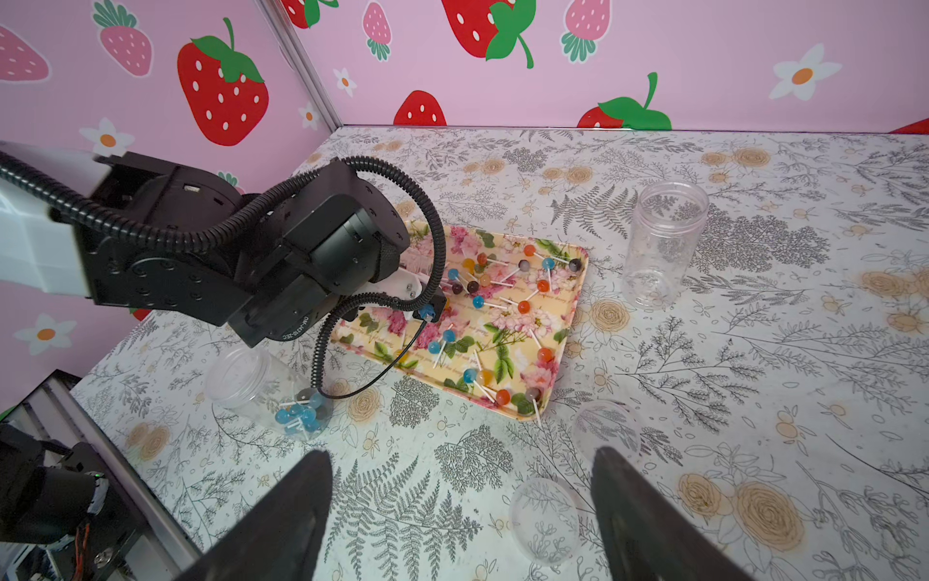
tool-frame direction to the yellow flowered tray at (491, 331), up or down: Down.
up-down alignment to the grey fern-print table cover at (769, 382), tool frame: 10.9 cm down.
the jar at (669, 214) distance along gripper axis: 22.7 cm.
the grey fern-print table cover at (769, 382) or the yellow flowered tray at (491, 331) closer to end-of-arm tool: The yellow flowered tray.
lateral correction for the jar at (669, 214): Right.
